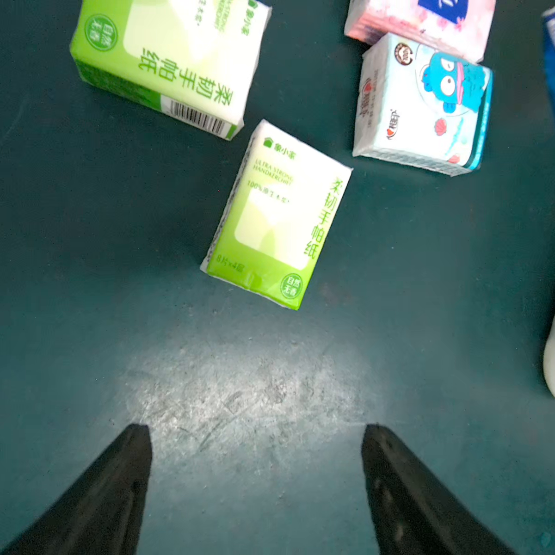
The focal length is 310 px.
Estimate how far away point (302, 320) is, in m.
0.184
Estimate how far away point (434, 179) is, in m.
0.195
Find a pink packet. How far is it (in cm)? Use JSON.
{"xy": [446, 24], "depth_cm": 15.7}
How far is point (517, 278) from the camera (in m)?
0.219
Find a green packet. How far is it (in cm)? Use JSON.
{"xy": [288, 188], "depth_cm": 14.7}
